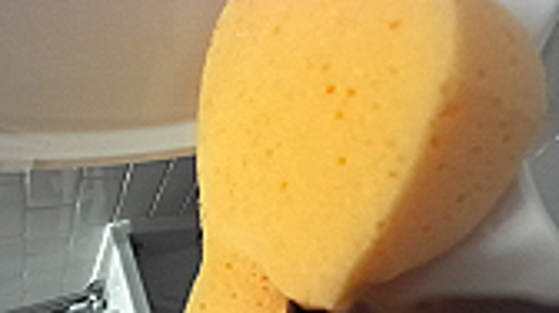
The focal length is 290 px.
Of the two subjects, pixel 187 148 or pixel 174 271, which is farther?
pixel 174 271

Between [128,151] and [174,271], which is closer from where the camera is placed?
[128,151]

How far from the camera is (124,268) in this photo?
600 millimetres

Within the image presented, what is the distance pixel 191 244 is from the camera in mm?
833

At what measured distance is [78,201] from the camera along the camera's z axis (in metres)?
0.564

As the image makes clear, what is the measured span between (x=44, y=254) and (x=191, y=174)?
35.5 cm

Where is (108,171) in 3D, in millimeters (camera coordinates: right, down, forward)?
(-305, 23, 541)

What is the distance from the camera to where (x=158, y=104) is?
0.158 metres

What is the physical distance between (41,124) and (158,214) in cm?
61.1

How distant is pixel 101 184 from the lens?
1.841ft

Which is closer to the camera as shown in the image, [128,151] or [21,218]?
[128,151]

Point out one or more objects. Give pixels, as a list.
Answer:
- sponge [351,151]

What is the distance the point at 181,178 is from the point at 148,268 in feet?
0.946

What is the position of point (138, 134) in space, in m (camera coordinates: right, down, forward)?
(-0.071, -0.013, 0.154)

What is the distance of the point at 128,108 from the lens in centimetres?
15.2

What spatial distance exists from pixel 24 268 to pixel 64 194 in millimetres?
241

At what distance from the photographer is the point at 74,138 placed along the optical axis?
5.70 inches

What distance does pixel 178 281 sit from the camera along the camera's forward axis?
77.6 cm
